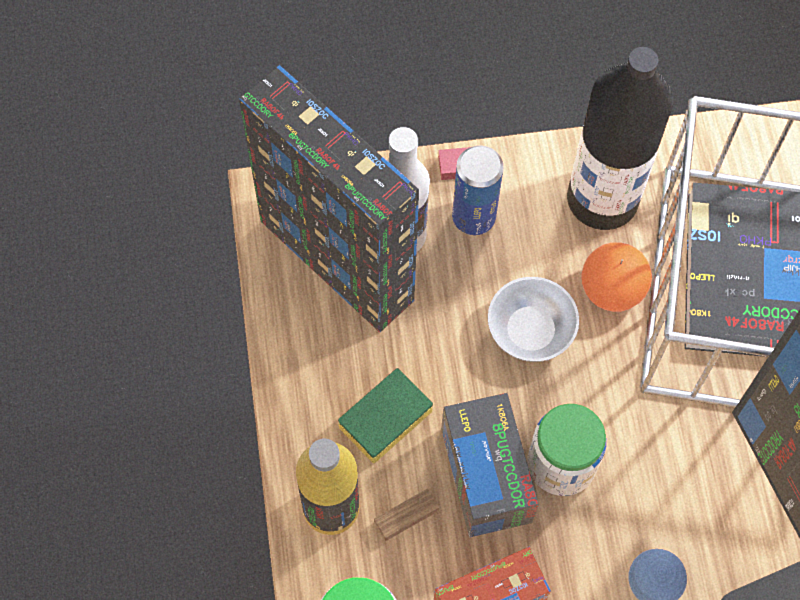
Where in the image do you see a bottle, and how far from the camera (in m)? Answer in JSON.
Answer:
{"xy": [328, 487], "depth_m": 1.511}

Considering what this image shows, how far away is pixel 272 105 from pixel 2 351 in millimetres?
1165

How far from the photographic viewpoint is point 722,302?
173.4 centimetres

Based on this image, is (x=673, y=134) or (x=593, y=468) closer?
(x=593, y=468)

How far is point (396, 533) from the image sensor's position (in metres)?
1.648

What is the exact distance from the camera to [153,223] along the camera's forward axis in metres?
2.623

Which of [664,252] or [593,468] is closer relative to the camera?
[593,468]

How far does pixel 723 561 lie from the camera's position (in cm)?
164.6

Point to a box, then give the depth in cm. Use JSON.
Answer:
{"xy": [488, 465], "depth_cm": 160.5}

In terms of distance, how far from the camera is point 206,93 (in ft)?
8.945

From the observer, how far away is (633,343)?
5.728 feet

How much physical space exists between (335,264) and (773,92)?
1334 mm

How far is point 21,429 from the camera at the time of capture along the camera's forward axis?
2473mm

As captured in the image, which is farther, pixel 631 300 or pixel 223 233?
pixel 223 233

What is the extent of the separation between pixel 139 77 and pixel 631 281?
1330mm

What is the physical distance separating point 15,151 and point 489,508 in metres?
1.426

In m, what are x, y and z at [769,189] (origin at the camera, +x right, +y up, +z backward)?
(0.442, 0.132, -1.792)

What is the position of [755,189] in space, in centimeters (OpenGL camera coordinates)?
(42.5, 13.2, -179.2)

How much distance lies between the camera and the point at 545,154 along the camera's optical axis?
184.3 cm
